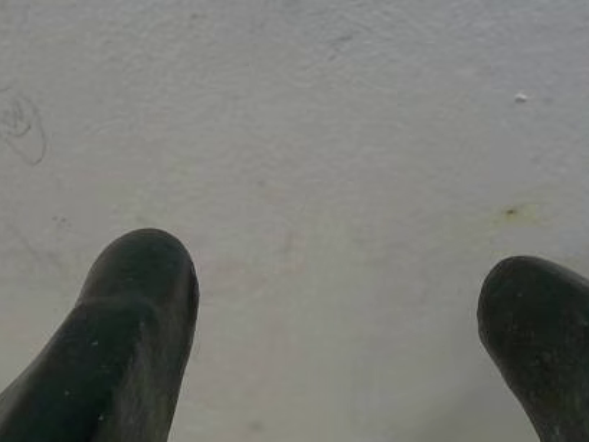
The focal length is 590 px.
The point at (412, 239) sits 11.9 in from the camera.
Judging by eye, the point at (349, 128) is 10.6 in from the camera.
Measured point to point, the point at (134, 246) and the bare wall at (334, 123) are 7.3 in apart.
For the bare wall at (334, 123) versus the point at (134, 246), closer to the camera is the point at (134, 246).
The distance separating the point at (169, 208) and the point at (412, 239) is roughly 4.9 in.
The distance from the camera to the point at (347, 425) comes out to 15.9 in.
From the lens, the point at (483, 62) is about 9.6 in away.
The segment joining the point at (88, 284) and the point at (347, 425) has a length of 13.8 in.
